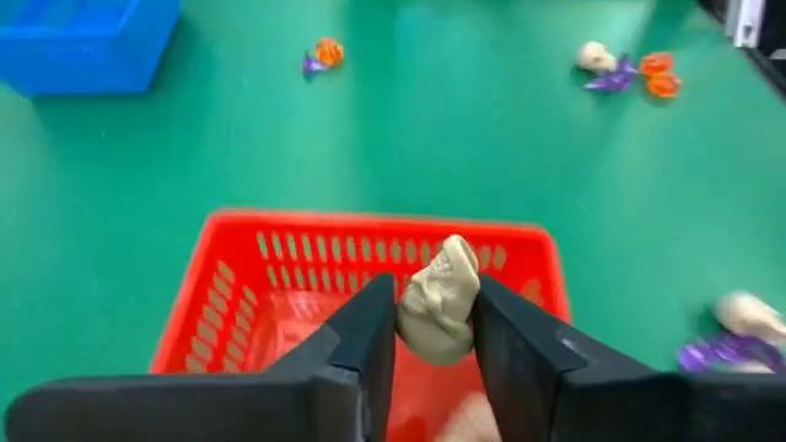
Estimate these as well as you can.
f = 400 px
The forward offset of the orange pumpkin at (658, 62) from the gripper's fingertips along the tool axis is 28.6 centimeters.
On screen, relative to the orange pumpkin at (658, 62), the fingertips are lower.
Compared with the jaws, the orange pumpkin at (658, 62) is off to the right.
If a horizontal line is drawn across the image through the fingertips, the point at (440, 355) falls below it.
